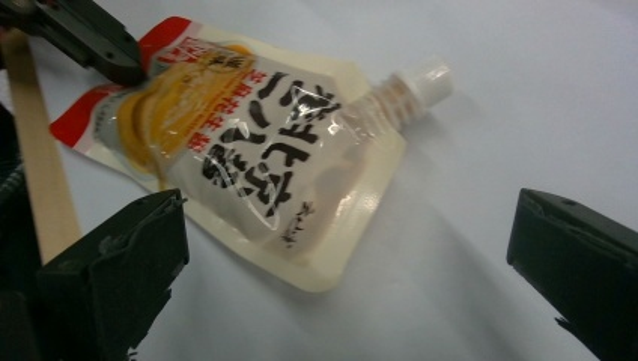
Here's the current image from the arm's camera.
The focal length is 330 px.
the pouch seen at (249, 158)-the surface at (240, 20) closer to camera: the pouch seen at (249, 158)
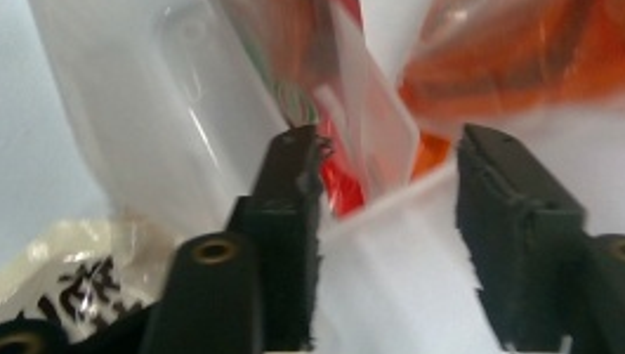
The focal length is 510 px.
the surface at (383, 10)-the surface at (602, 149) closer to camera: the surface at (602, 149)
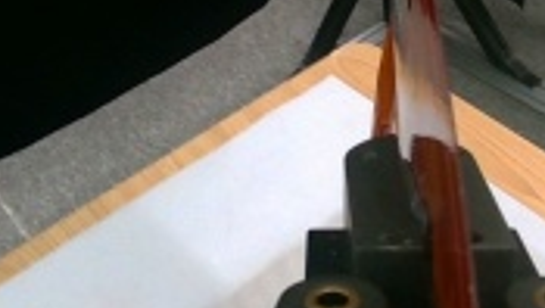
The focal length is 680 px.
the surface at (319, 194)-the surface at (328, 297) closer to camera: the surface at (328, 297)
